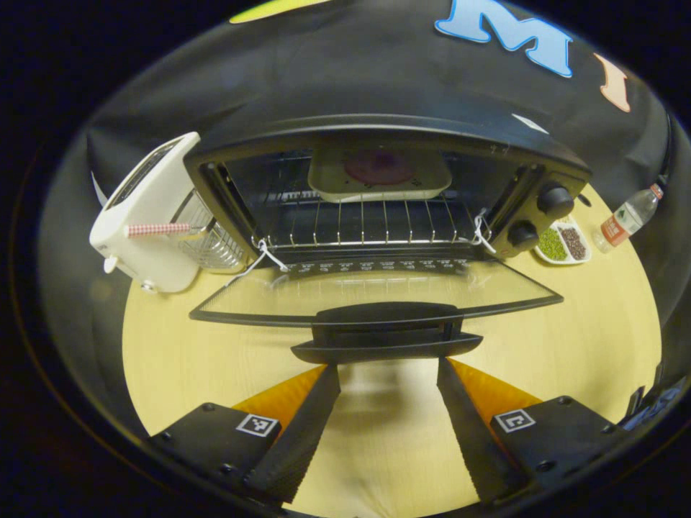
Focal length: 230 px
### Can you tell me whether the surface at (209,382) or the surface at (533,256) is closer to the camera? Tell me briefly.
The surface at (209,382).

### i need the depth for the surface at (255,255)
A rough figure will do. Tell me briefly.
That's 230 mm.

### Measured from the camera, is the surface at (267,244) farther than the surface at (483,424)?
Yep

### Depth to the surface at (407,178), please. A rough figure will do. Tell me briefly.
The surface at (407,178) sits about 247 mm away.

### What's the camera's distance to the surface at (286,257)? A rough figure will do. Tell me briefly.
Somewhere near 246 mm.

